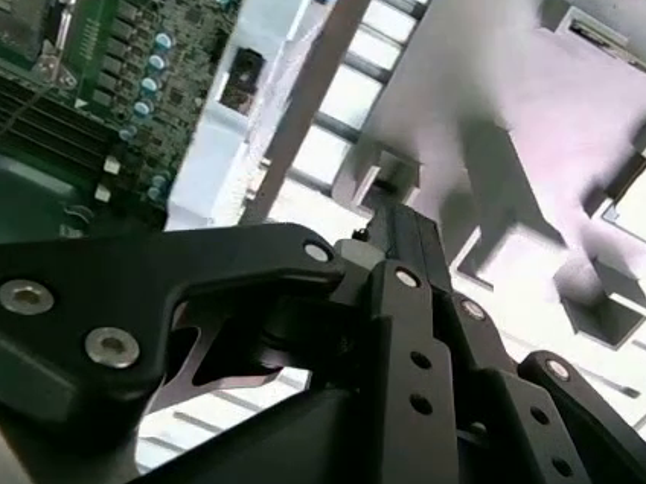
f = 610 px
Let me know the depth of the spot at column 436, row 321. In millimetres, please. Format: JSON -> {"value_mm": 126}
Is the spot at column 40, row 221 in excess of 100 millimetres from the lens? Format: JSON -> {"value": true}
So how far away from us is the spot at column 340, row 417 in this picture, in millimetres? Format: JSON -> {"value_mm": 85}
Estimate the distance between the camera and the spot at column 243, row 469. In millimetres, please. Format: JSON -> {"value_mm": 70}
What distance is the spot at column 527, row 89 from the camera at, in millimetres? Format: JSON -> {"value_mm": 338}
Could you work out the distance between the spot at column 439, row 213 and the spot at column 243, row 469, in millimetres? Format: JSON -> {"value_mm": 325}
Would the spot at column 439, row 213 be more than 200 millimetres from the camera in this shot? Format: JSON -> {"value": true}
Along the viewing direction, how far away is the spot at column 425, row 124, in millimetres? Format: JSON -> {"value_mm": 355}
